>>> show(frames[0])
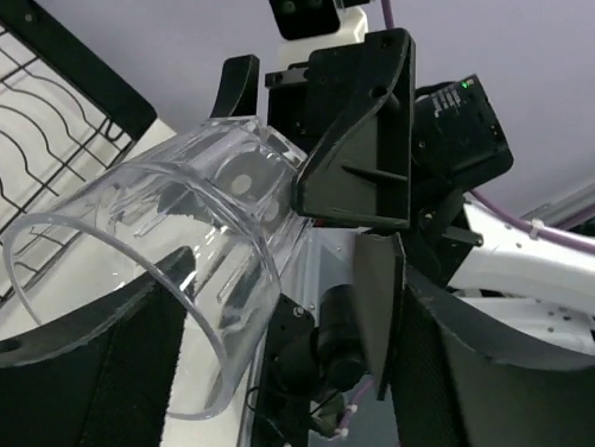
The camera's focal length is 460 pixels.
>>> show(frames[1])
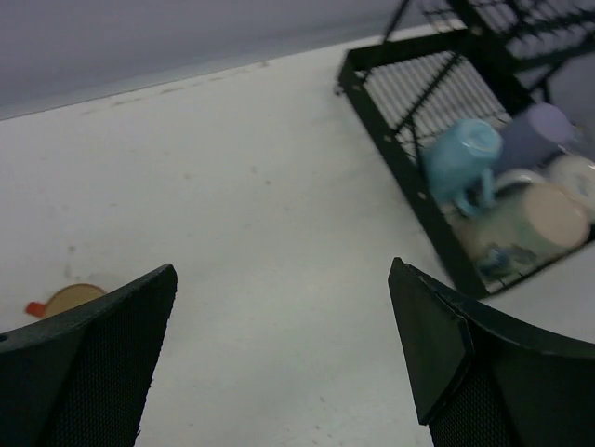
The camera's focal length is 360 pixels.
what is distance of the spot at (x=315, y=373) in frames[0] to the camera Looks like 474 millimetres.
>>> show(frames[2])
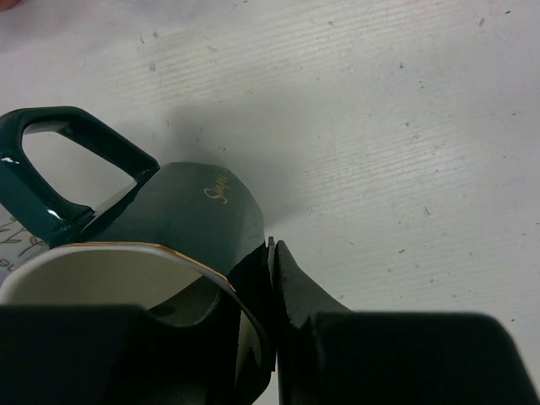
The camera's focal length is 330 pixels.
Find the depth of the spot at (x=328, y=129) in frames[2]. Estimated at 190 millimetres.
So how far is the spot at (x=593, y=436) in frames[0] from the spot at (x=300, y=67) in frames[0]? Around 265 millimetres, point to point.
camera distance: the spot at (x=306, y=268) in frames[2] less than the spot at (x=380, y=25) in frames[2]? nope
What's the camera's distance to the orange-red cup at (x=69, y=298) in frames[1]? 356 millimetres or so.
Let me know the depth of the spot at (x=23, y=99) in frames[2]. Depth: 188 millimetres.
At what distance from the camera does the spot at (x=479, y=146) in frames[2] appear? The camera is 190 millimetres from the spot at (x=479, y=146) in frames[2].
